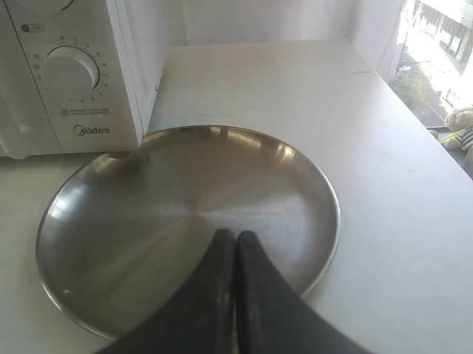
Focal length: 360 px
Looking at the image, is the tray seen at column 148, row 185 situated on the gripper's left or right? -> Relative to the gripper, the tray seen at column 148, row 185 is on the left.
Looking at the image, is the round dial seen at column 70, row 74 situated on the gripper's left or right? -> Relative to the gripper, the round dial seen at column 70, row 74 is on the left.
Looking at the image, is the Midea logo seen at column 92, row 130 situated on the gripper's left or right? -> Relative to the gripper, the Midea logo seen at column 92, row 130 is on the left.
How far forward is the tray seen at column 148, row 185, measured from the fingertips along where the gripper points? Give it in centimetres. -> Ignoring sideways offset, the tray seen at column 148, row 185 is ahead of the fingertips along the gripper's pointing direction by 24.7 cm.
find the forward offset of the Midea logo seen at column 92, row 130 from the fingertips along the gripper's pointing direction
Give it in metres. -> Ignoring sideways offset, the Midea logo seen at column 92, row 130 is ahead of the fingertips along the gripper's pointing direction by 0.278 m.
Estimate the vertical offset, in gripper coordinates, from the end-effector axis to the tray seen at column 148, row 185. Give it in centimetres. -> For the arm to point straight at the tray seen at column 148, row 185, its up/down shift in the end effector's frame is 8.4 cm down.
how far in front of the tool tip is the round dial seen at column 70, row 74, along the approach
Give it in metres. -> In the pointing direction, the distance still to close between the jaws and the round dial seen at column 70, row 74 is 0.239 m.
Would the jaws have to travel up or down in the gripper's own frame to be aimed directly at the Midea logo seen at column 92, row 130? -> To aim directly at the Midea logo seen at column 92, row 130, the end effector must shift, in its own frame, down.
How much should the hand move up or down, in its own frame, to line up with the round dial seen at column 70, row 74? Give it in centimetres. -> For the arm to point straight at the round dial seen at column 70, row 74, its up/down shift in the end effector's frame is 3.0 cm up.
